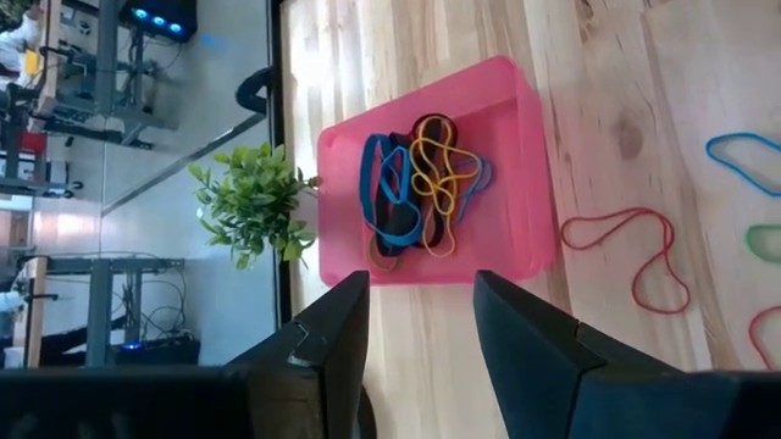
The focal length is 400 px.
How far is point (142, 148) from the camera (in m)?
3.751
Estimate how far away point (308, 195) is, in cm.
48.6
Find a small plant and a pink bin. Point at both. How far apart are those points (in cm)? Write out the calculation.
Small plant: pixel (250, 201), depth ≈ 44.7 cm
Pink bin: pixel (483, 96), depth ≈ 38.4 cm
Difference in the image plane ≈ 26.8 cm
Depth difference = 44.7 - 38.4 = 6.3 cm
Straight-line distance = sqrt(difference in the image plane^2 + depth difference^2) = sqrt(26.8^2 + 6.3^2) = 27.5 cm
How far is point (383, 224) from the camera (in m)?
0.454
